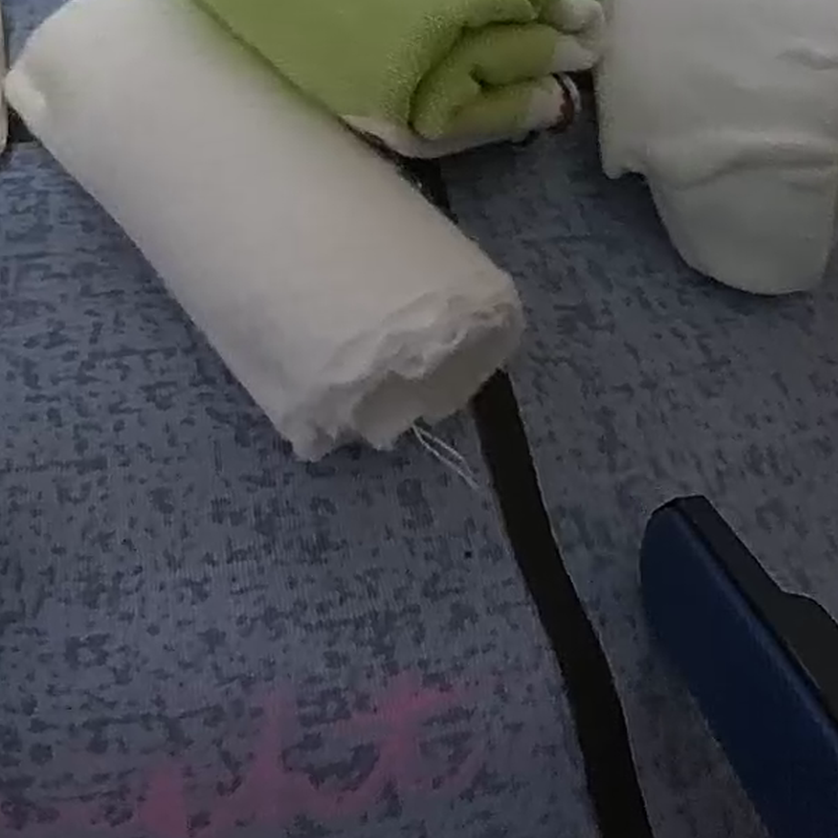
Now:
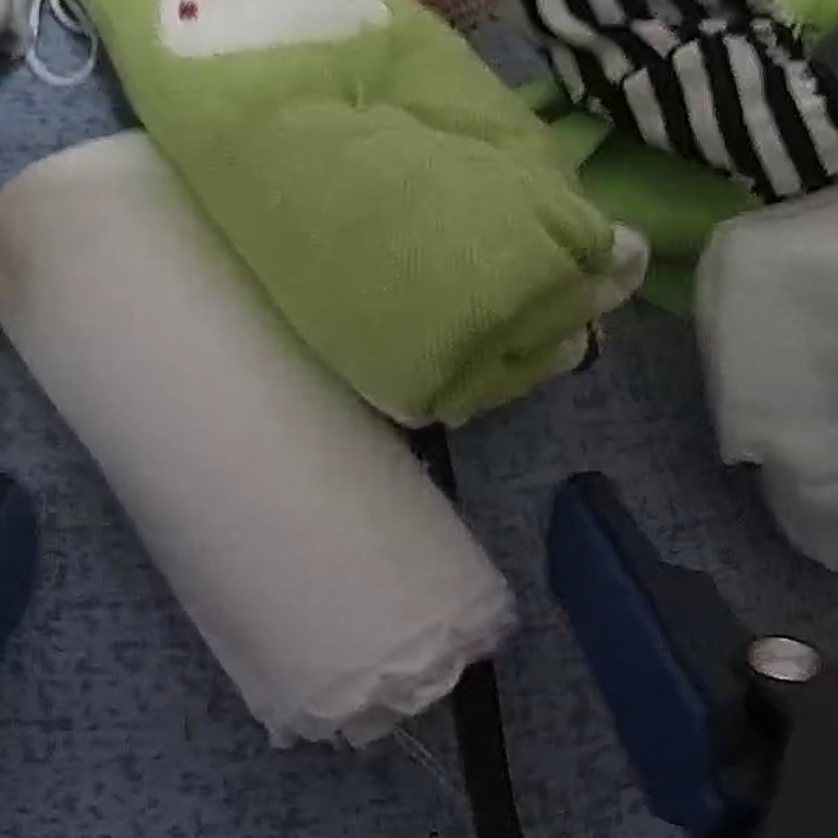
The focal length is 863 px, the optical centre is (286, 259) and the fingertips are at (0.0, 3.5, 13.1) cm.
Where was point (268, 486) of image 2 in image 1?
[272, 195]
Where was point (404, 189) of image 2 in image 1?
out of view
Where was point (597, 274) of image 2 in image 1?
[555, 25]
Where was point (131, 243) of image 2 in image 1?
[148, 49]
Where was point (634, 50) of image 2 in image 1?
out of view
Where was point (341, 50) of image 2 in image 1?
out of view
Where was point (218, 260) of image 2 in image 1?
[222, 44]
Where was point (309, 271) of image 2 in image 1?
[290, 14]
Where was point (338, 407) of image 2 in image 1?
[332, 137]
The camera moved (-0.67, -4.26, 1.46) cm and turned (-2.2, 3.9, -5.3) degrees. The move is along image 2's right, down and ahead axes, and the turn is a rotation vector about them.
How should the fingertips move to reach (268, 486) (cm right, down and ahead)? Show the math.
Match in image 1: (272, 195)
Lens distortion: small
Corrected for the turn = (272, 195) rotated by (2.2, -3.9, 5.3) degrees = (221, 158)
Shift in y = 158 − 486 = -328 px
Pixels from centre = 158 − 259 = -101 px
Depth = (focal length × move down − pixels from centre × move ahead) ÷ shift = (863 × (-4.26) − (-101) × 1.46) ÷ (-328) = (-3676.38 − (-147.46)) ÷ (-328) = -3528.92 ÷ (-328) = 10.8 cm
Right of the camera = (x − centre x) × depth ÷ focal length = (268 − 286) × 10.8 ÷ 863 = -0.2 cm
Down from the camera = (y − centre y) × depth ÷ focal length = (486 − 259) × 10.8 ÷ 863 = 2.8 cm
From the fingertips = (right, down, depth) − fingertips = (-0.2, 2.8, 10.8) − (0.0, 3.5, 13.1) = (-0.2, -0.7, -2.3) cm
Would the fingertips close on that exact spot? maybe
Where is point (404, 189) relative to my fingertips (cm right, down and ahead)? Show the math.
Match in image 1: out of view, so can't triangulate
Estimated depth ≈ 11.2 cm
Right of the camera = (x − centre x) × depth ÷ focal length = (404 − 286) × 11.2 ÷ 863 = 1.5 cm
Down from the camera = (y − centre y) × depth ÷ focal length = (189 − 259) × 11.2 ÷ 863 = -0.9 cm
From the fingertips = (right, down, depth) − fingertips = (1.5, -0.9, 11.2) − (0.0, 3.5, 13.1) = (1.5, -4.4, -1.9) cm
Would the fingertips close on that exact spot? no
